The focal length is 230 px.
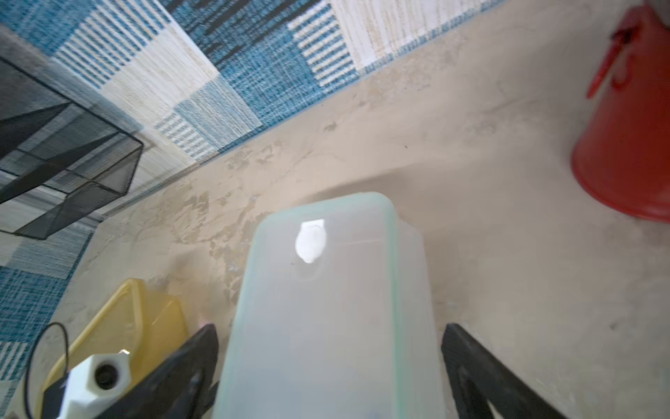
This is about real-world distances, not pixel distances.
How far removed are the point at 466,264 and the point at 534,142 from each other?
127 millimetres

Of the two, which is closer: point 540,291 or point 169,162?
point 540,291

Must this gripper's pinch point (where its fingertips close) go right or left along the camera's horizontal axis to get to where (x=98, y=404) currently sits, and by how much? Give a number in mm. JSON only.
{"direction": "left", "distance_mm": 184}

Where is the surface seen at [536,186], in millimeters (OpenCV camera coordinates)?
(176, -17, 202)

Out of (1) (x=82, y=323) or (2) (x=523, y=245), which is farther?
(1) (x=82, y=323)

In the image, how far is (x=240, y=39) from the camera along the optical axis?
370mm

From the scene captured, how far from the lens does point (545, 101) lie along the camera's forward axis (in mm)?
231

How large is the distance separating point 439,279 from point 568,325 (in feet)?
0.27

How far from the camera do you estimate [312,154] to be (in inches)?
14.12

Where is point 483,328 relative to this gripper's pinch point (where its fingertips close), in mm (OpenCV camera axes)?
(114, 34, 82)

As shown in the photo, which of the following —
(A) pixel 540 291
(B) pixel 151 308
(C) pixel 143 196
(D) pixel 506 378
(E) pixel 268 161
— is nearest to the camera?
(D) pixel 506 378

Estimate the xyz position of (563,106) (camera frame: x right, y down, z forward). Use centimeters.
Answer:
(21.8, -8.8, 22.1)

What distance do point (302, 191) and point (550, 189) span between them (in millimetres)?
264

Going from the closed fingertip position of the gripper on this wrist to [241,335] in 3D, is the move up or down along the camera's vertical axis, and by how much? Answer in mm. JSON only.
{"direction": "down", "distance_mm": 44}

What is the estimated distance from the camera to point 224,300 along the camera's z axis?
31.3 cm

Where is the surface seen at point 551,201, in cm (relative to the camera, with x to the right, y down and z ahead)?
(18.0, -0.5, 19.2)

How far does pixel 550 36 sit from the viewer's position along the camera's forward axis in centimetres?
26.1

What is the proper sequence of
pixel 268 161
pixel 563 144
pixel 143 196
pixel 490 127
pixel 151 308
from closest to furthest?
pixel 563 144 < pixel 490 127 < pixel 151 308 < pixel 268 161 < pixel 143 196

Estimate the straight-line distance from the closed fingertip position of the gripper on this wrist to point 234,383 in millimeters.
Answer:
125

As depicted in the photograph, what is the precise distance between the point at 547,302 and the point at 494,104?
19.0cm

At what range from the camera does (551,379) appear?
0.15 metres

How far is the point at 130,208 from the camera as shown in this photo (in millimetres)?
607

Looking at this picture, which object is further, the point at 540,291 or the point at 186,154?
the point at 186,154

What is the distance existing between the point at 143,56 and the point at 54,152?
322 mm

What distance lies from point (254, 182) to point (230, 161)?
0.364 ft

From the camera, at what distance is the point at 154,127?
0.49m

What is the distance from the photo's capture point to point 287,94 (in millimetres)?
444
